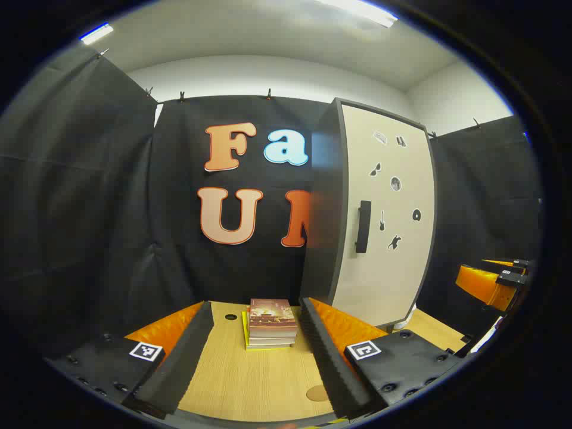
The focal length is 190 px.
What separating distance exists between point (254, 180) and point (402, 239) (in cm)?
75.2

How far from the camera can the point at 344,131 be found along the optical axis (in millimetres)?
500

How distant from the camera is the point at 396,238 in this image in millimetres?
524

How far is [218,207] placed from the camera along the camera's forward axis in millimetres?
944

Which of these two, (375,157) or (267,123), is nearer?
(375,157)

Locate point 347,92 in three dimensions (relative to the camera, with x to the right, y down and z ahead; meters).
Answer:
(0.503, -1.033, 1.112)

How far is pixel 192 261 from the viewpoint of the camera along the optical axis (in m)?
0.94

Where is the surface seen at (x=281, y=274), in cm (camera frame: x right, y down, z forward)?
(-1.8, 35.9, 97.8)

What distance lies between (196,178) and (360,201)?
0.82 meters

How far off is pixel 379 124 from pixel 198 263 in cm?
109.8

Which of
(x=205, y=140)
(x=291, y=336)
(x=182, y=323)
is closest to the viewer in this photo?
(x=182, y=323)

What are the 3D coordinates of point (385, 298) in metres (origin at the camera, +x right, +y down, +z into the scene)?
(0.352, 0.315, 0.534)

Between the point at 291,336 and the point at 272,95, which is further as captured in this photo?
the point at 272,95

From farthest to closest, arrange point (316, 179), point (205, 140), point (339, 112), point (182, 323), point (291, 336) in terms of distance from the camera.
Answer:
point (205, 140) → point (316, 179) → point (291, 336) → point (339, 112) → point (182, 323)

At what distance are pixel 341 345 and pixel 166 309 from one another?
1126 mm

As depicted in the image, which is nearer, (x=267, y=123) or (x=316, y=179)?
(x=316, y=179)

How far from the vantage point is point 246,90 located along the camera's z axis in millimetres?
970

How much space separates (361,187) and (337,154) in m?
0.14

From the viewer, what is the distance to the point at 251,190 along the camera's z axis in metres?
0.96

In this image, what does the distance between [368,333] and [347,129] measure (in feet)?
1.86

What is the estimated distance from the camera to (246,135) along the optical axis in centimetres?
97.3

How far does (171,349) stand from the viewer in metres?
0.07

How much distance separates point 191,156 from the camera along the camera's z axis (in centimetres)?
91.9
